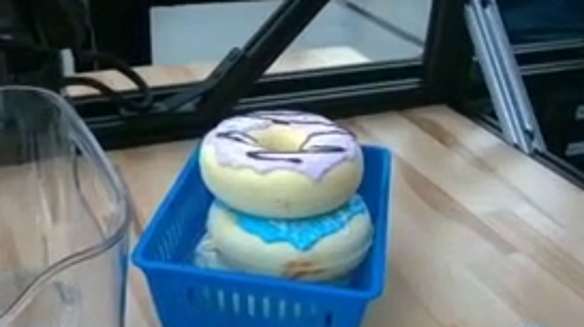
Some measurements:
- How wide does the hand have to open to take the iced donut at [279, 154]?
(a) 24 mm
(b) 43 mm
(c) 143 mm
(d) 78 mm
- d
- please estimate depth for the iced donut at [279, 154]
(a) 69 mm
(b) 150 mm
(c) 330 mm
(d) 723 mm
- c
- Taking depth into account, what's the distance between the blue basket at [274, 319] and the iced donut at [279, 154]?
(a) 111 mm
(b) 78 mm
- b
